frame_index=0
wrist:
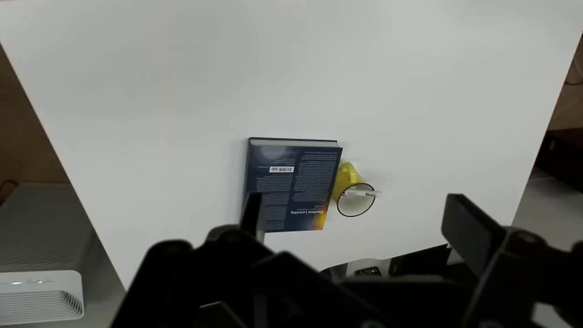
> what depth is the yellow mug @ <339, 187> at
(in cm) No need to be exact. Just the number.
78
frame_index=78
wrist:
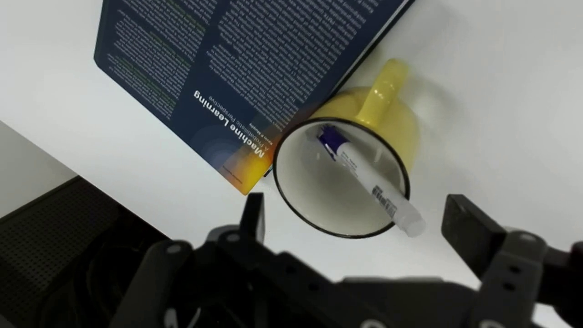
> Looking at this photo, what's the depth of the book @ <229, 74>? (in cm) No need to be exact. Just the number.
28
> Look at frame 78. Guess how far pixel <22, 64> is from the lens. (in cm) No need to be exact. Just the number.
47
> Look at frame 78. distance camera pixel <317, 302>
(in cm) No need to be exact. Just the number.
8
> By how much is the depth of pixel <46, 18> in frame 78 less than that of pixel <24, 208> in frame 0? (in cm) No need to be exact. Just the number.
105
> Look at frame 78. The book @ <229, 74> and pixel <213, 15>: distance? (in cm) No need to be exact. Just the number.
5
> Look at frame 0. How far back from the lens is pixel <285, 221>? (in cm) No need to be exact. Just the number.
82
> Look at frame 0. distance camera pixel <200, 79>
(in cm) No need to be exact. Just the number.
63
